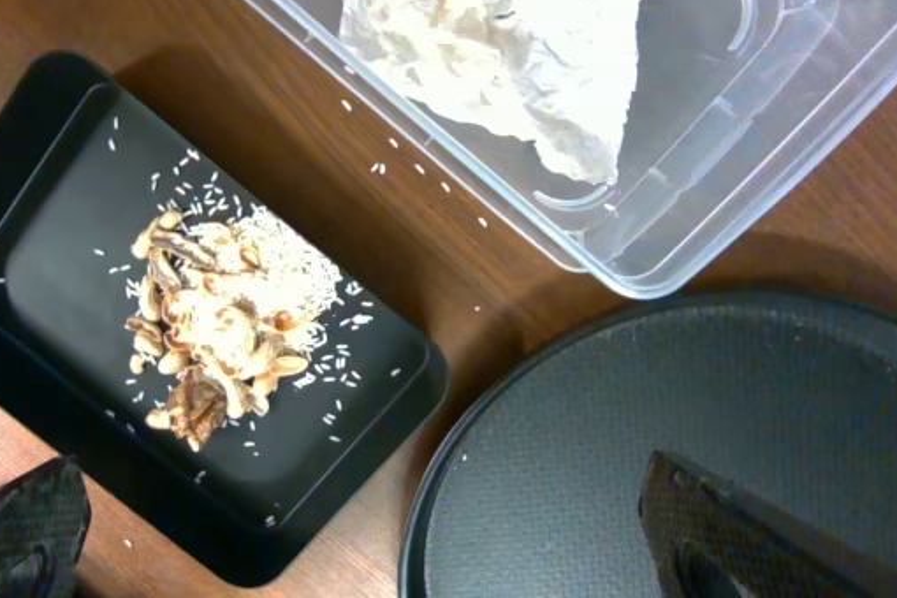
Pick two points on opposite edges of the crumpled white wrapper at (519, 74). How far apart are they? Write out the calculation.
Physical span ~ 11.8 cm
Edge pixels: (375, 74), (635, 74)
Apparent span = 635 - 375 = 260 px
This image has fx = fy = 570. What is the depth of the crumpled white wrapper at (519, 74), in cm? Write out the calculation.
Distance from the camera = focal length * physical span / apparent span = 570 * 11.8 / 260 = 25.9 cm
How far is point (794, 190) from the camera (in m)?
0.305
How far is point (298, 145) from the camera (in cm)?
32.2
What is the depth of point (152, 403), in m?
0.353
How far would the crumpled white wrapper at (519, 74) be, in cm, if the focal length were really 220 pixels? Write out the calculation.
Distance from the camera = focal length * physical span / apparent span = 220 * 11.8 / 260 = 10.0 cm
